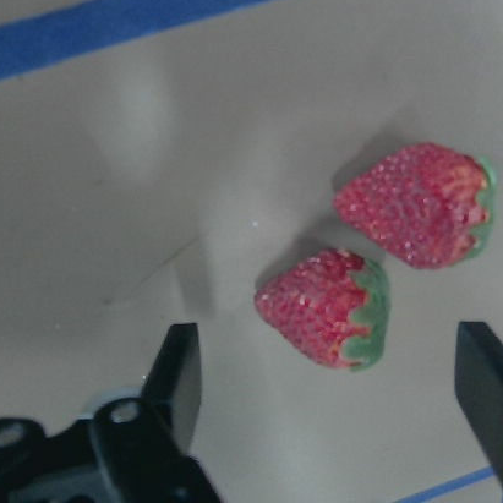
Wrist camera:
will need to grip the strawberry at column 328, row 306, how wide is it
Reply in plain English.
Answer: roughly 0.031 m
